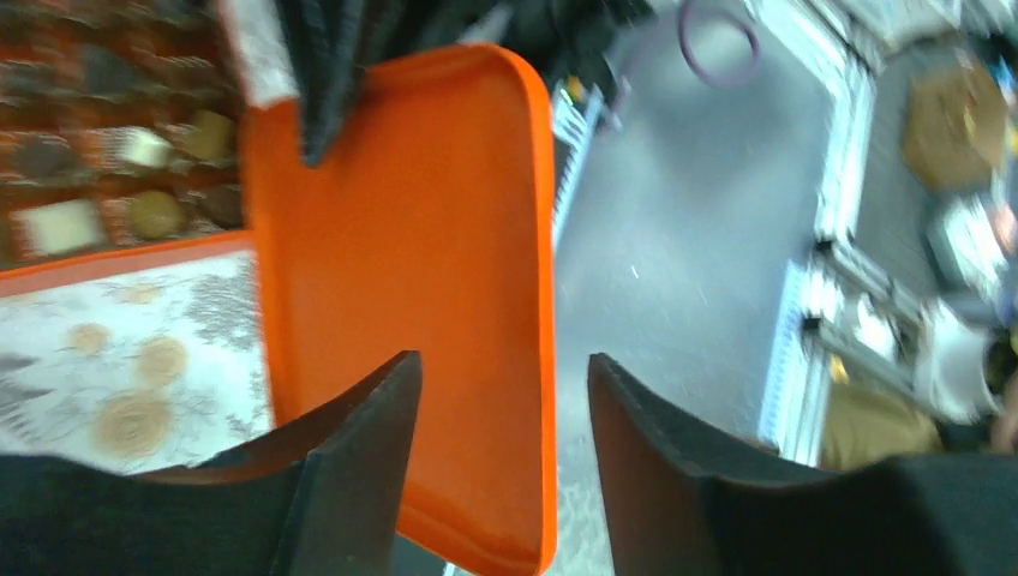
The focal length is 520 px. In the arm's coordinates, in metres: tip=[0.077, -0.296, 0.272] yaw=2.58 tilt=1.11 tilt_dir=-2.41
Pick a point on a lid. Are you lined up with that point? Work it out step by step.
Lid: at (405, 231)
Going straight down, the gripper lands at: (476, 360)
Offset right in the picture ≈ -0.018 m
Offset up in the picture ≈ 0.047 m
Picture right, in the arm's axes = (cos(yaw), sin(yaw)) = (cos(2.58), sin(2.58)) = (-0.846, 0.533)
Picture up, in the arm's axes = (-sin(yaw), cos(yaw)) = (-0.533, -0.846)
Move = offset right · picture right + offset up · picture up = -0.018 · (-0.846, 0.533) + 0.047 · (-0.533, -0.846) = (-0.010, -0.049) m
Target = tip + move = (0.077, -0.296) + (-0.010, -0.049) = (0.067, -0.345) m
Distance to move = √((-0.010)² + (-0.049)²) = 0.050 m
Lined up (within 0.02 m)? 0.050 ≥ 0.02, so no
